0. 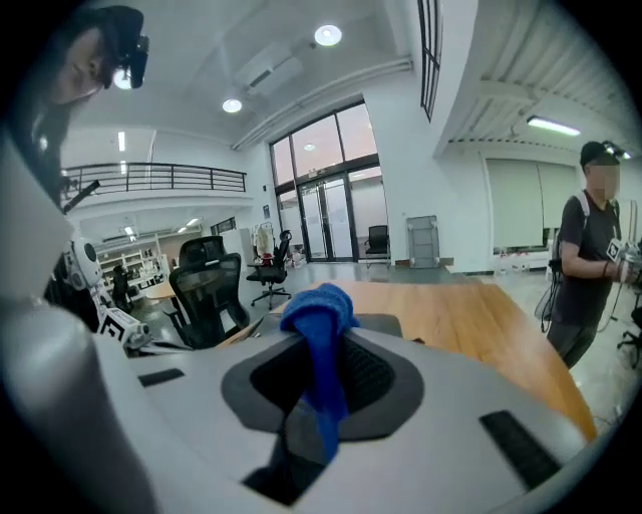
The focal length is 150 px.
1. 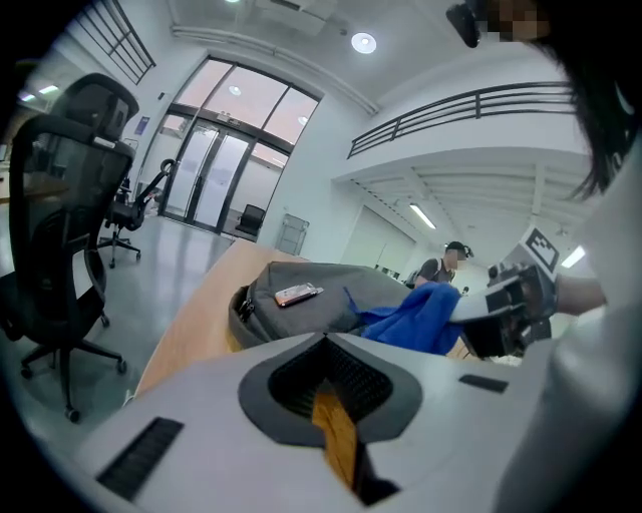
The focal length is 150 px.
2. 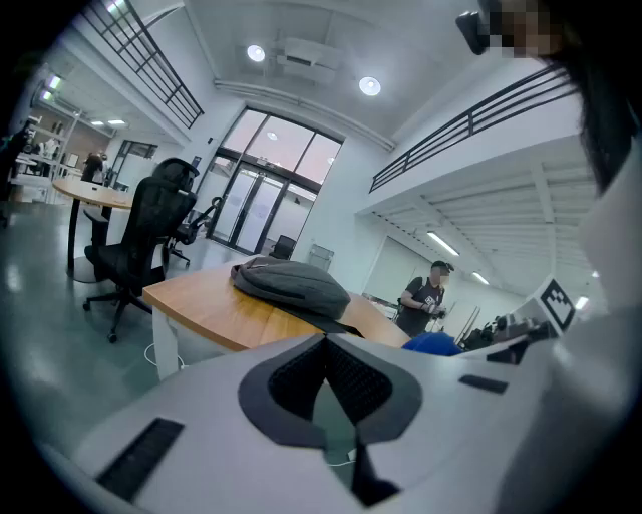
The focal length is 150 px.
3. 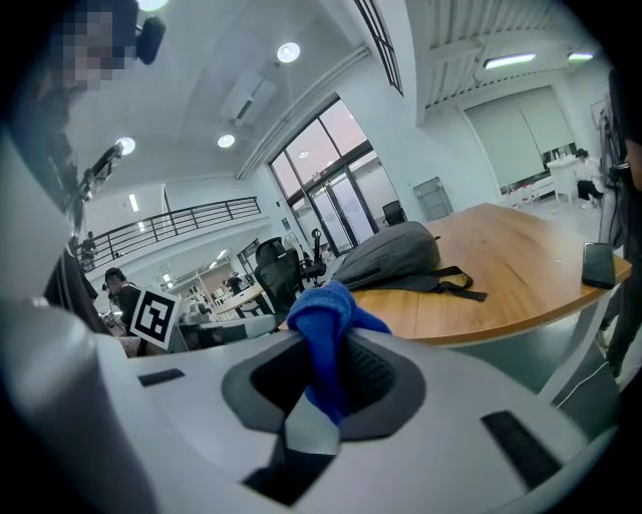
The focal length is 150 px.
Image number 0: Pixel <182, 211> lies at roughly 12.4 feet from the camera.
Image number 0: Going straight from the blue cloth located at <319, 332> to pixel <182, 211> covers 19.5 feet.
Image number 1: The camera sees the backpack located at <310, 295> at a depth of 0.8 feet.
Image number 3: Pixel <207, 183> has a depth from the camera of 15.3 feet.
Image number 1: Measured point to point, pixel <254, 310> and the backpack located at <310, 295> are 0.3 feet apart.
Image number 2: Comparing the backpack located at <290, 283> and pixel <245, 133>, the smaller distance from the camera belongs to the backpack located at <290, 283>.
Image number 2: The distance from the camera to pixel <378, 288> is 15.1 feet.
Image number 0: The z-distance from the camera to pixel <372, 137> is 10.7 feet.
